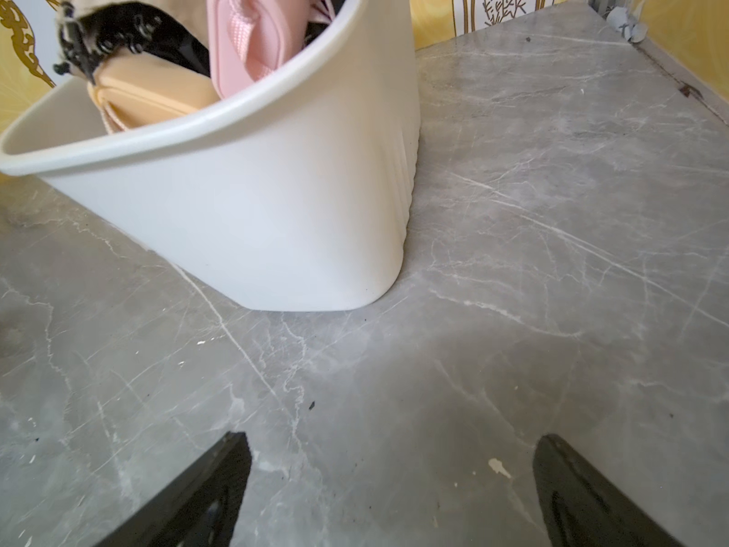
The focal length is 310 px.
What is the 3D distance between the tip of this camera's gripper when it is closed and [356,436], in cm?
7.8

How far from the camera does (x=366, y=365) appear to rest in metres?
0.18

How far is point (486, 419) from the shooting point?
15.0 centimetres

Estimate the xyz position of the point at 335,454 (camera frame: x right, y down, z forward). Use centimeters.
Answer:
(-1.5, 9.0, 16.4)

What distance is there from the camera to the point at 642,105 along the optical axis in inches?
8.90

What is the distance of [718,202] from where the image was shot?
0.17 metres

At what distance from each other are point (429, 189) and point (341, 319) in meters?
0.12

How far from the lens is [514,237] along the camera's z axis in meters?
0.20

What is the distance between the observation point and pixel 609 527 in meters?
0.06

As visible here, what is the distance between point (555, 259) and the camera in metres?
0.18

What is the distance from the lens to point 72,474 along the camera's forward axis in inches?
8.20

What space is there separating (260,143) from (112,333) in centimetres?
25.7

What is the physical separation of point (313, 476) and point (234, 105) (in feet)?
0.53

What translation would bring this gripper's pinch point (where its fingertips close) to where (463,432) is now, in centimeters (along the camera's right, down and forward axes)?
(4.2, 2.3, 5.6)

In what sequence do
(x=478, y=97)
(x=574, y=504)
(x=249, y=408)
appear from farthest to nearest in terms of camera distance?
(x=478, y=97) > (x=249, y=408) > (x=574, y=504)

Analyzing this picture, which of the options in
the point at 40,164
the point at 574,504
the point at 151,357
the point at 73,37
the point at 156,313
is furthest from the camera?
the point at 156,313

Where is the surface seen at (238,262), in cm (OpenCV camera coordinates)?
(-6.4, -0.5, 16.2)

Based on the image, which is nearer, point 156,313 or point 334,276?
point 334,276

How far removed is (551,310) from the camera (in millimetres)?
168

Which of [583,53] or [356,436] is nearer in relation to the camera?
[356,436]

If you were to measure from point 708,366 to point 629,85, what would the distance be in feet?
0.74

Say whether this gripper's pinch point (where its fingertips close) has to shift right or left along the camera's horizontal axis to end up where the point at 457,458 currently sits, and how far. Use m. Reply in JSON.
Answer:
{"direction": "right", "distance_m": 0.038}

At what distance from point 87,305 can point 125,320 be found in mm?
61

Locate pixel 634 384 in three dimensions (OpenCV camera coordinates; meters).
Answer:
(0.129, 0.050, 0.138)

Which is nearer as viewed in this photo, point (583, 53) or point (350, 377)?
point (350, 377)

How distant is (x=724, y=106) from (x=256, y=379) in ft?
1.40

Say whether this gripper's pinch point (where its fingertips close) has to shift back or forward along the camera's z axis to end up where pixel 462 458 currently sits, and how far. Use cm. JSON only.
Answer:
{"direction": "forward", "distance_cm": 5.0}
